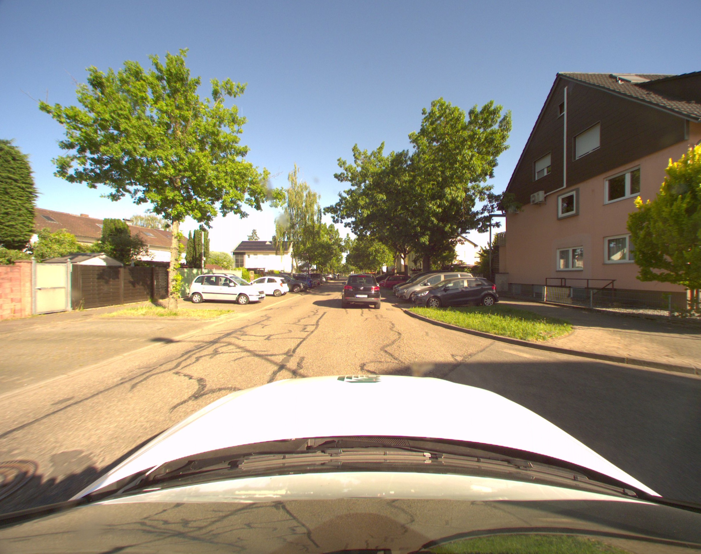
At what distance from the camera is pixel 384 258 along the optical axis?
5340 cm

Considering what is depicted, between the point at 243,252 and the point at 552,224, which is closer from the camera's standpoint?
the point at 552,224

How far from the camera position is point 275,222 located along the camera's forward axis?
27741 millimetres

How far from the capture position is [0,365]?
186 inches

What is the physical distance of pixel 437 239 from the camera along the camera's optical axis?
1897 cm

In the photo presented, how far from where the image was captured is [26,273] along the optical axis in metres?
8.86

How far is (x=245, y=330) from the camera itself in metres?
7.77

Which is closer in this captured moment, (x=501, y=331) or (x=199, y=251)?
(x=501, y=331)

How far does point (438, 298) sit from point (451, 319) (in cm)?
382

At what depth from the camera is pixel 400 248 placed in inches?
1156

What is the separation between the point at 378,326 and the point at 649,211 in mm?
8909

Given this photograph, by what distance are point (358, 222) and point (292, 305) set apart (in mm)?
13157

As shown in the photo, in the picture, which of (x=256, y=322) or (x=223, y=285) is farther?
(x=223, y=285)

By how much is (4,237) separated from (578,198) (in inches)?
1140

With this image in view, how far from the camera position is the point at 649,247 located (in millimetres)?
8096

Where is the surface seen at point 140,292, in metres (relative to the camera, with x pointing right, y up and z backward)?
(-11.03, -0.88, -13.46)

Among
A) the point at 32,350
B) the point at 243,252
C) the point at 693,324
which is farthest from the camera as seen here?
the point at 243,252

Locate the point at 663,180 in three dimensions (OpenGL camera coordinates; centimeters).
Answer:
(914, 276, -777)

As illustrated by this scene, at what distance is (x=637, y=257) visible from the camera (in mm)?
8329

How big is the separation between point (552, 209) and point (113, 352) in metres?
20.9

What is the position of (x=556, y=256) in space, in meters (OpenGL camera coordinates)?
(12.04, 1.11, -15.73)

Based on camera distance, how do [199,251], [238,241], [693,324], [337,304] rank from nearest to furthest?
[693,324] → [337,304] → [199,251] → [238,241]

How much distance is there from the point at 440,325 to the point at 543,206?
541 inches
